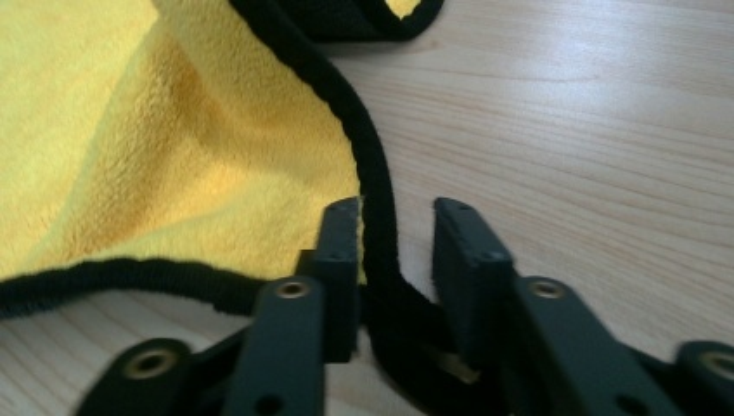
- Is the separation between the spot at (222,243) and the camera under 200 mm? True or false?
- True.
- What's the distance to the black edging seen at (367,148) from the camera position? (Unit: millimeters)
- 115 mm.
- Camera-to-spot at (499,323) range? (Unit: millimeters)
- 71 mm.
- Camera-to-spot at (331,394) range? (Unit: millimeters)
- 98 mm.
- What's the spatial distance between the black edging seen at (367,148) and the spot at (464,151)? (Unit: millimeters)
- 39 mm.
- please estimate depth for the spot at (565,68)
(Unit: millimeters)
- 150 mm.
